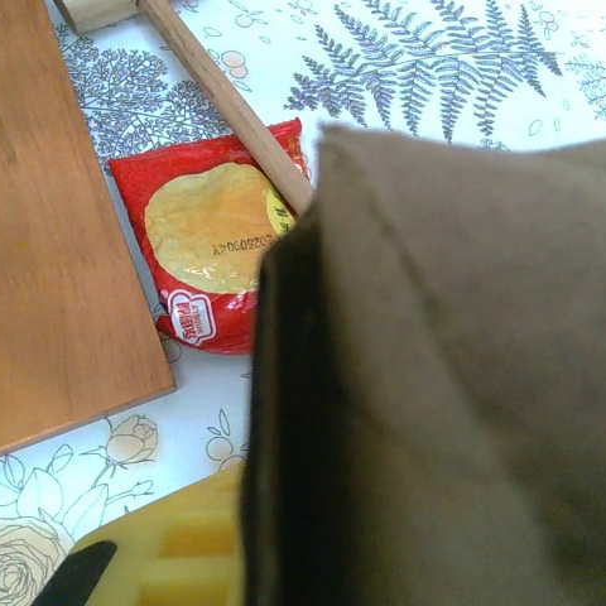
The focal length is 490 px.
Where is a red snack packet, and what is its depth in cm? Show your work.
Location: (207, 211)
Edge pixels: (149, 265), (294, 222)
Size in pixels = √((294 - 149)² + (265 - 222)²) = 151 px
Physical size ≈ 5.7 cm
Depth = focal length · physical size / size in pixels = 490 · 5.7 / 151 = 18.5 cm
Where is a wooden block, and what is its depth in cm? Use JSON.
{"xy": [10, 333], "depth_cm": 16.7}
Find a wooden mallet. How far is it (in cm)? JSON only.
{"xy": [198, 62], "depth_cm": 20.5}
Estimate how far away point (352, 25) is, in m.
0.250
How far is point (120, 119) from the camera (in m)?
0.215
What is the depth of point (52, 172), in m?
0.185
